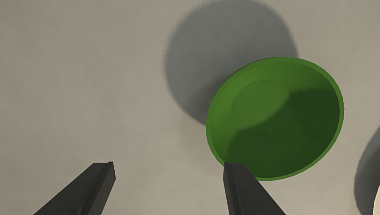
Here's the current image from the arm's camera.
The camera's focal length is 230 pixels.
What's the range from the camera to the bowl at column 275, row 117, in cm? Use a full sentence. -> Seen from the camera, the bowl at column 275, row 117 lies at a depth of 19.4 centimetres.
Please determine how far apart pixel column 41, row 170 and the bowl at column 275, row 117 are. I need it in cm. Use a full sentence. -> As the crow flies, pixel column 41, row 170 to the bowl at column 275, row 117 is 21.6 centimetres.
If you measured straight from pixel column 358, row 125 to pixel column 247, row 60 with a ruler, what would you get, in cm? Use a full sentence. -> The Euclidean distance from pixel column 358, row 125 to pixel column 247, row 60 measures 11.5 centimetres.
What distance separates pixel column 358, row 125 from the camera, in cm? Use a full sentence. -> The camera sees pixel column 358, row 125 at a depth of 20.1 centimetres.
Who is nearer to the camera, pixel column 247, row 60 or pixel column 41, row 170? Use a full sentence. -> Pixel column 247, row 60 and pixel column 41, row 170 differ in depth, and the closer of them is pixel column 247, row 60.
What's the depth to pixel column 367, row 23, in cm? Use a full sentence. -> In this image, the depth of pixel column 367, row 23 is roughly 17.0 centimetres.
